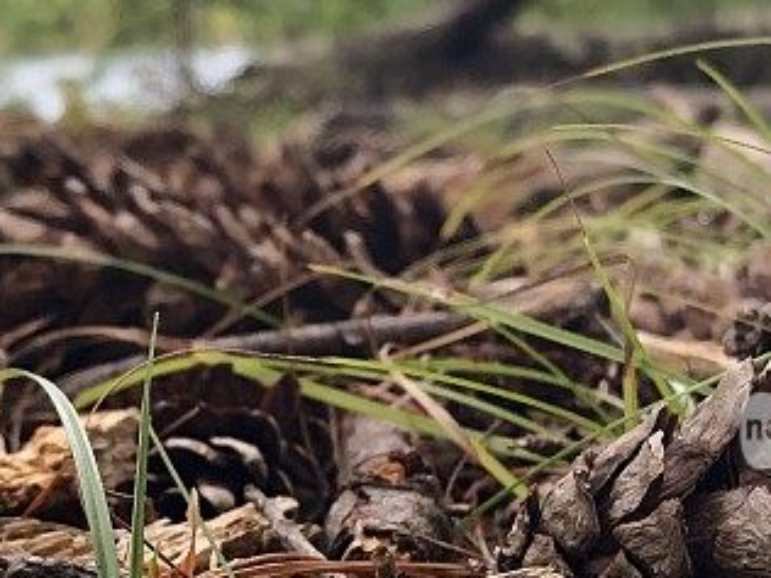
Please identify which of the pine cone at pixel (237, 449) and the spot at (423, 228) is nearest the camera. The closer one is the pine cone at pixel (237, 449).
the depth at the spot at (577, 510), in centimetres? Roughly 41.7 cm.
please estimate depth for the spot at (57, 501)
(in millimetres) The spot at (57, 501) sits about 463 mm away.
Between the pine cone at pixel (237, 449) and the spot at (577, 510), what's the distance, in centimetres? Around 10.8 cm, point to point.
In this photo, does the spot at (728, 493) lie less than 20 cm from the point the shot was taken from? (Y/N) N
